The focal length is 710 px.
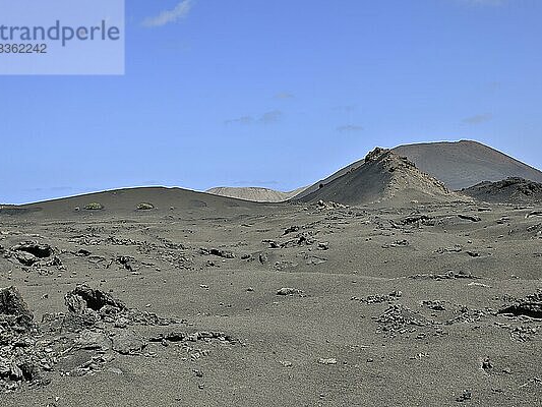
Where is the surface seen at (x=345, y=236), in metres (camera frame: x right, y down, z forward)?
(1.59, 0.71, 15.33)

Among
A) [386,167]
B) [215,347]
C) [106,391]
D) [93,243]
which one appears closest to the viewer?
[106,391]

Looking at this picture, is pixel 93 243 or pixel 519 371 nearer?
pixel 519 371

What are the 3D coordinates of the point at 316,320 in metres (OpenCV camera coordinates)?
(0.47, 1.20, 7.35)

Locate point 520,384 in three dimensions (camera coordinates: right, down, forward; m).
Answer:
(1.80, 1.30, 5.15)

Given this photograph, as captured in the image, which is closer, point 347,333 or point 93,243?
point 347,333

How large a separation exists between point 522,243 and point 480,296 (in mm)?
4309

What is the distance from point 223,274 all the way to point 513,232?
658 cm

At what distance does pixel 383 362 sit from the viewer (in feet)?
19.1

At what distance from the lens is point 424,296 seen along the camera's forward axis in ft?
26.9

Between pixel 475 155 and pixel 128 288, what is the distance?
66.0 meters

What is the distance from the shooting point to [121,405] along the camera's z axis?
4.76m

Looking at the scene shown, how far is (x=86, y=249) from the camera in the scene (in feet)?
45.7

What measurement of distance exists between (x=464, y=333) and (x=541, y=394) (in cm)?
157

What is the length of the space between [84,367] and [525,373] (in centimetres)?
327

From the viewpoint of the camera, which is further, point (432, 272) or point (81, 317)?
point (432, 272)

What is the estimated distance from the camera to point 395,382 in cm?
536

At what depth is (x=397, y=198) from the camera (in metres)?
29.8

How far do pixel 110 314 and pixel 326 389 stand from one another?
2.48 m

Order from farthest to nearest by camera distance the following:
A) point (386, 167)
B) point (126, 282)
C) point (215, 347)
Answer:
1. point (386, 167)
2. point (126, 282)
3. point (215, 347)

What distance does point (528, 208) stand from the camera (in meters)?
20.2

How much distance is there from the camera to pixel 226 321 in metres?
7.12

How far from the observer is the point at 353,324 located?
23.5 feet
